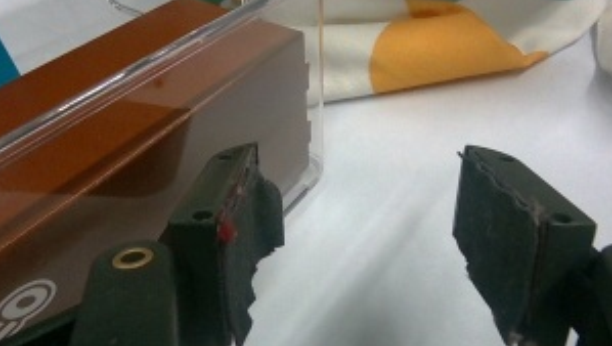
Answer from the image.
**Can you tell how far the point at <129, 252> is from the camera?
a: 3 centimeters
b: 6 centimeters**
b

**Along the viewing direction, how far away is the point at <293, 27>?
a: 3 centimeters
b: 11 centimeters
c: 6 centimeters**
b

**The point at <217, 197>: less than 3 centimeters from camera?
a: Yes
b: No**
b

**How much is the distance from the point at <572, 125> to the point at <224, 222>?
a: 18 centimeters
b: 5 centimeters
c: 10 centimeters
d: 3 centimeters**
a

**Give me the direct distance from the point at <129, 252> to the point at <287, 99>.
a: 8 centimeters
b: 14 centimeters**
a

